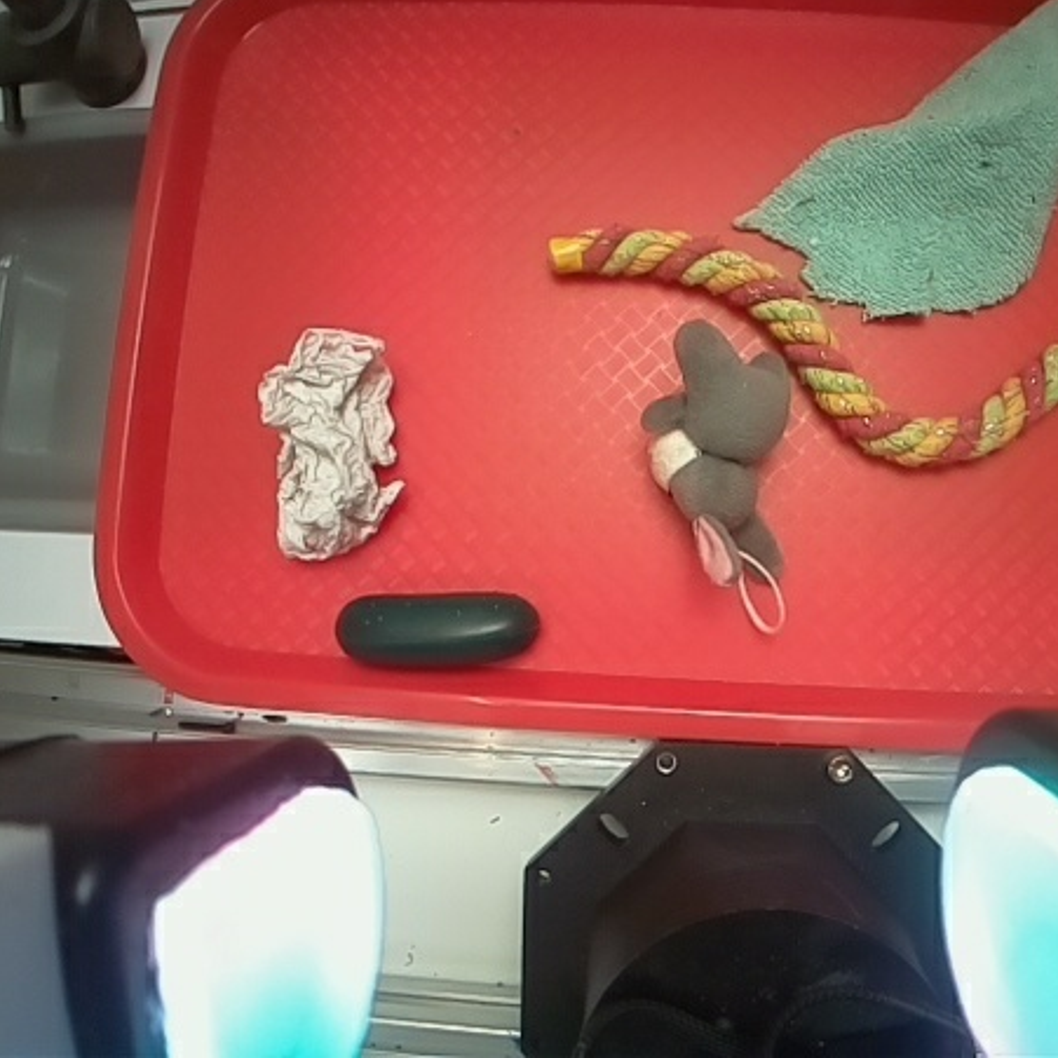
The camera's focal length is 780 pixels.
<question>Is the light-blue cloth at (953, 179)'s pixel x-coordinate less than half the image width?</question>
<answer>No.</answer>
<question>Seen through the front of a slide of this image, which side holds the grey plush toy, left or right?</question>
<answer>Right.</answer>
